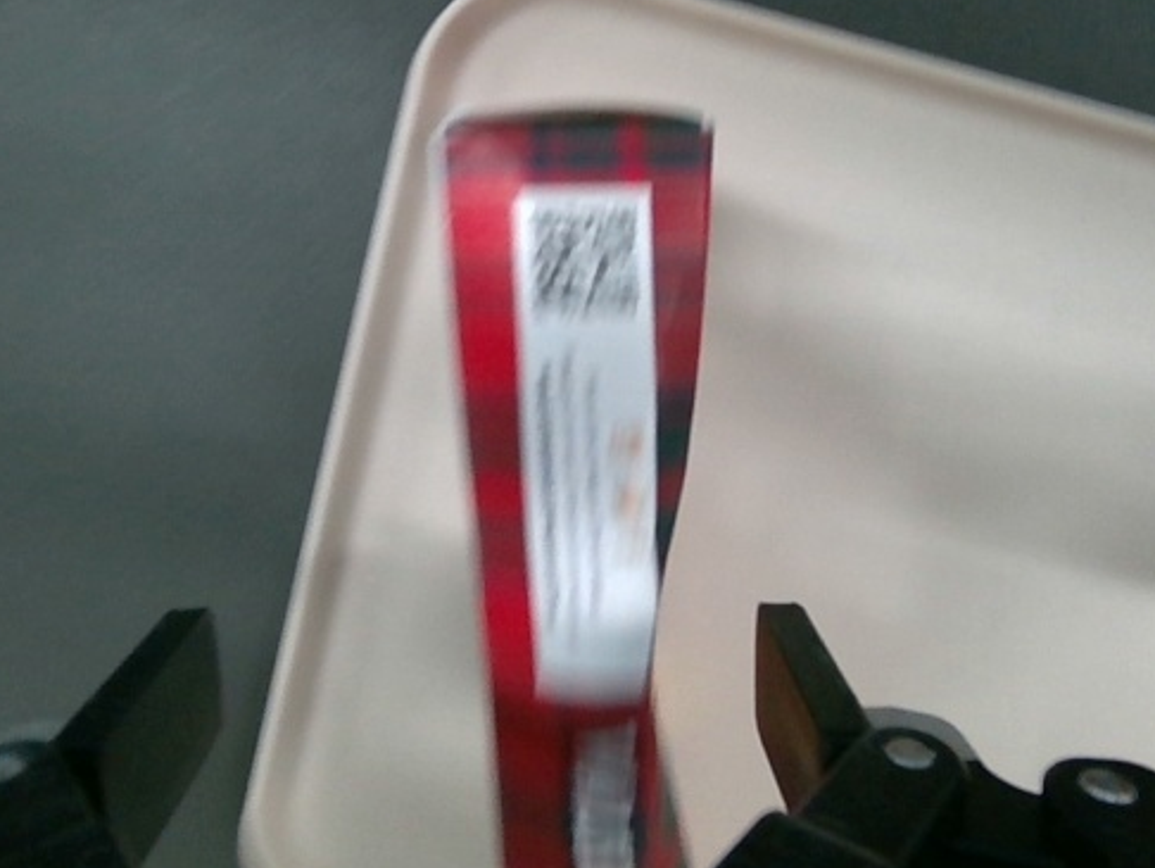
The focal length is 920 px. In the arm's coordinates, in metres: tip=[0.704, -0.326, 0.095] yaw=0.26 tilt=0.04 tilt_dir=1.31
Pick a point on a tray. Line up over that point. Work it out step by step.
Tray: pixel (999, 417)
Spot straight below the gripper: (480, 612)
Gap right in the image: about 0.135 m
Gap up in the image: about 0.013 m
Image right, in the arm's axes = (cos(yaw), sin(yaw)) = (cos(0.26), sin(0.26)) = (0.966, 0.257)
Image up, in the arm's axes = (-sin(yaw), cos(yaw)) = (-0.257, 0.966)
Move = gap right * image right + gap up * image up = 0.135 * (0.966, 0.257) + 0.013 * (-0.257, 0.966) = (0.127, 0.047) m
Goal = tip + move = (0.704, -0.326) + (0.127, 0.047) = (0.831, -0.279) m
Distance to move = sqrt(0.127^2 + 0.047^2) = 0.135 m
Lined up before moving (within 0.02 m)? 0.135 >= 0.02, so no
